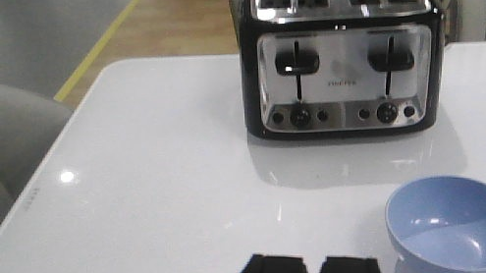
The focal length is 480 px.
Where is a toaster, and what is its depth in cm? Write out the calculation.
Position in the image: (341, 43)
Endpoints: (241, 53), (442, 53)
Size in pixels = 442 - 241 = 201 px
Physical size ≈ 25.3 cm
Distance from the camera = focal length · physical size / size in pixels = 480 · 25.3 / 201 = 60.4 cm
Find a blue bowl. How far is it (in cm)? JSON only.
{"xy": [457, 228], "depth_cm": 52.2}
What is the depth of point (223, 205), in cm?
58.3
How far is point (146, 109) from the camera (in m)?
0.767
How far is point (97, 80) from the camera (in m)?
0.852
